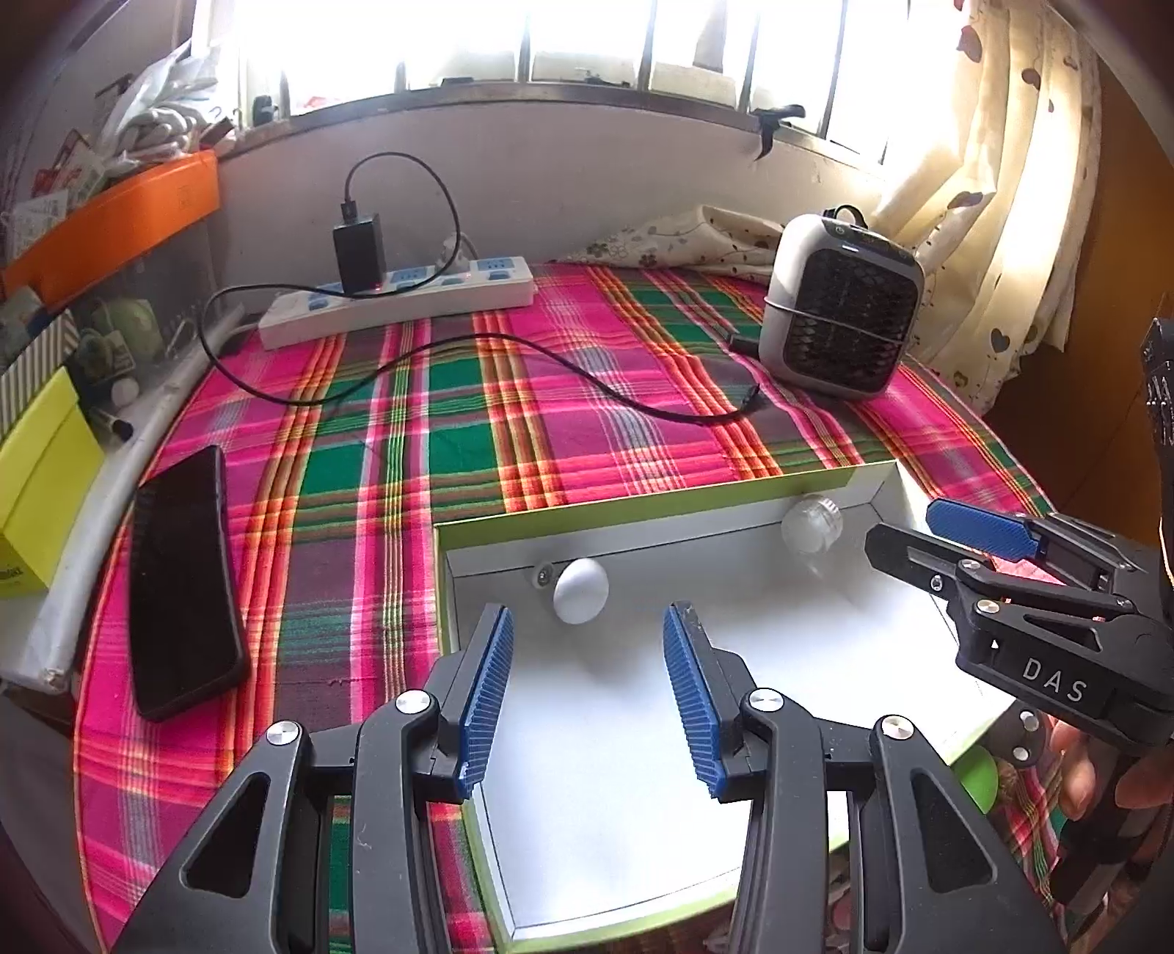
Of the white ball at (580,590) and the small grey fan heater at (839,309), the larger object in real life is the small grey fan heater.
Compared with the ribbed cap at (810,520), the power strip at (395,301) sits to the left in the photo.
versus the white ball at (580,590), the small grey fan heater at (839,309) in camera depth: farther
Pushing the white ball at (580,590) to the power strip at (395,301) moves it, in depth from the camera, farther
Pushing the ribbed cap at (810,520) to the power strip at (395,301) moves it, in depth from the camera, farther
To place the small grey fan heater at (839,309) at the power strip at (395,301), the robot would have to move it horizontally to the left in the image.
direction to move the power strip at (395,301) to reach the white ball at (580,590), left or right: right
